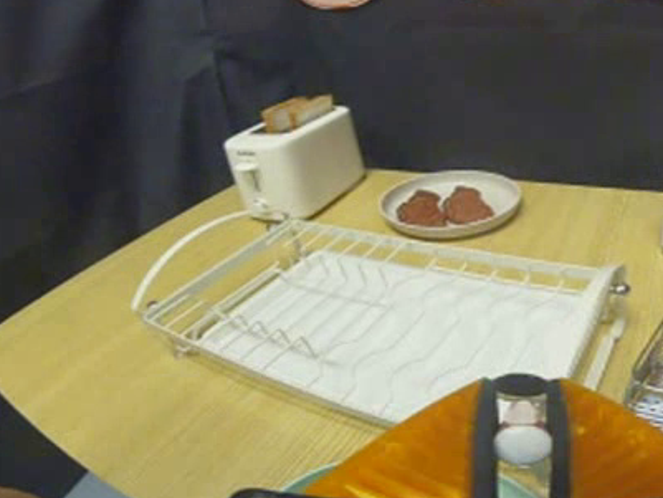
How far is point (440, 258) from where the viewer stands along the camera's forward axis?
0.642 m

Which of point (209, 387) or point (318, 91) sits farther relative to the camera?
point (318, 91)

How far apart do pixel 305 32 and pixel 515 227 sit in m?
0.602

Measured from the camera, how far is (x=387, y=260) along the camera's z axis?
666 mm

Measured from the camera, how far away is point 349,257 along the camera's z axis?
0.686 metres

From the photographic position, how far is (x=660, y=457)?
8.6 cm

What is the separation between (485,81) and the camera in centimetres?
78.5

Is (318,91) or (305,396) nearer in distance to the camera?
(305,396)

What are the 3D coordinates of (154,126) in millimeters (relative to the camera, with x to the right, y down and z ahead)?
(-418, -298, 1168)

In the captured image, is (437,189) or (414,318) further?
(437,189)

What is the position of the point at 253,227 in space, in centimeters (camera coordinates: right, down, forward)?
(-12.3, -3.6, 84.2)

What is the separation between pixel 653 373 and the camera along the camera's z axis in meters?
0.349

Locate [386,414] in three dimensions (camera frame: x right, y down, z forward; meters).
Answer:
(0.039, 0.163, 0.448)

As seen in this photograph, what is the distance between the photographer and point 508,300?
53.2 cm

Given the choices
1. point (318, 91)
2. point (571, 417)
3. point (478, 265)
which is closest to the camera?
point (571, 417)

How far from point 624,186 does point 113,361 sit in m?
0.773

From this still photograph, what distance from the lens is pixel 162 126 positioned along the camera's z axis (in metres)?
1.176

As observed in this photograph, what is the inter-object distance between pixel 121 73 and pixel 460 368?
998 millimetres

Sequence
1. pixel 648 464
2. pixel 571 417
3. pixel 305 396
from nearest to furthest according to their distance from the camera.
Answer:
pixel 648 464 → pixel 571 417 → pixel 305 396

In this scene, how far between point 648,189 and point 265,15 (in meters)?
0.816

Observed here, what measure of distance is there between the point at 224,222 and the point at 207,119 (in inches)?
17.24

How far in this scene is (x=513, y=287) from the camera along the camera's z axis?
549mm

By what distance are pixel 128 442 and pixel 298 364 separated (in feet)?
0.690
